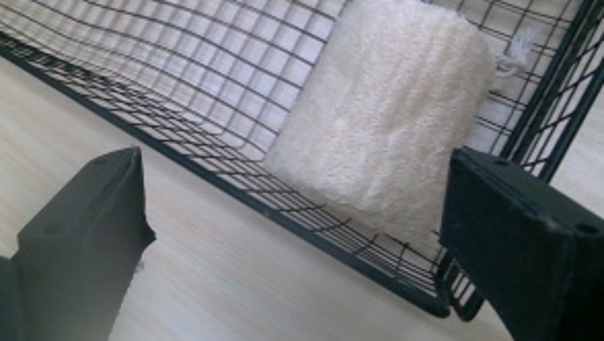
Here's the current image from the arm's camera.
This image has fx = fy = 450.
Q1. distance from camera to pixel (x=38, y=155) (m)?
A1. Approximately 0.26 m.

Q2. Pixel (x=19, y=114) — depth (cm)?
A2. Approximately 27 cm.

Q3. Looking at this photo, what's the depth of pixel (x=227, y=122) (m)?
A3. Approximately 0.23 m.

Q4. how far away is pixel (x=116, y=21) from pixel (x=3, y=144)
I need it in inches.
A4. Approximately 4 in.

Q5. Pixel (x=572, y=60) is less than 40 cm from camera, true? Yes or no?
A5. Yes.

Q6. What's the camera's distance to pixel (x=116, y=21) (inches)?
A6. Approximately 10 in.

